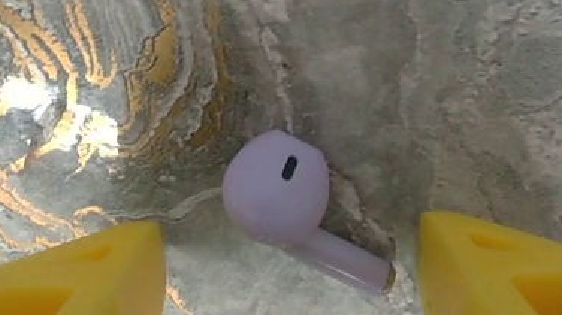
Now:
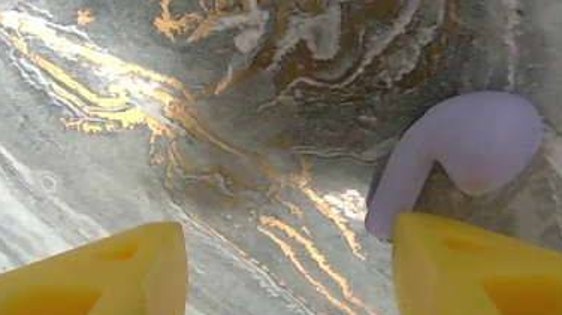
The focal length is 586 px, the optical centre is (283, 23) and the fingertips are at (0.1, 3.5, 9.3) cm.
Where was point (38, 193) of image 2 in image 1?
out of view
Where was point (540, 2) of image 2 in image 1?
[302, 54]
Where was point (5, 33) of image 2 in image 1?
out of view
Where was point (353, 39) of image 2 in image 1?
[139, 105]
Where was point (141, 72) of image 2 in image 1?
out of view
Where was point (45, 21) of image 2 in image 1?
out of view
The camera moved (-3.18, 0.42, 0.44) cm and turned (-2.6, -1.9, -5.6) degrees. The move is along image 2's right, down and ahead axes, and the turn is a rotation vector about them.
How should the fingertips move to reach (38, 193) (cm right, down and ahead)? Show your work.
Same point in image 1: out of view, so can't triangulate
Depth ≈ 11.0 cm
Right of the camera = (x − centre x) × depth ÷ focal length = (38 − 283) × 11.0 ÷ 586 = -4.6 cm
Down from the camera = (y − centre y) × depth ÷ focal length = (193 − 23) × 11.0 ÷ 586 = 3.2 cm
From the fingertips = (right, down, depth) − fingertips = (-4.6, 3.2, 11.0) − (0.1, 3.5, 9.3) = (-4.7, -0.3, 1.7) cm
Would the fingertips close on that exact spot? no
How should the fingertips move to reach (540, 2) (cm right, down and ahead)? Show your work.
Same point in image 1: (302, 54)
Lens distortion: small
With the camera's turn undone = (302, 54) rotated by (2.6, 1.9, 5.6) degrees = (320, 30)
Parallax in x = 320 − 540 = -220 px
Pixels from centre = 320 − 283 = 37 px
Depth = (focal length × move right − pixels from centre × move ahead) ÷ parallax = (586 × (-3.18) − 37 × 0.44) ÷ (-220) = (-1863.48 − 16.28) ÷ (-220) = -1879.76 ÷ (-220) = 8.5 cm
Right of the camera = (x − centre x) × depth ÷ focal length = (540 − 283) × 8.5 ÷ 586 = 3.7 cm
Down from the camera = (y − centre y) × depth ÷ focal length = (2 − 23) × 8.5 ÷ 586 = -0.3 cm
From the fingertips = (right, down, depth) − fingertips = (3.7, -0.3, 8.5) − (0.1, 3.5, 9.3) = (3.6, -3.8, -0.8) cm
Would the fingertips close on that exact spot? no
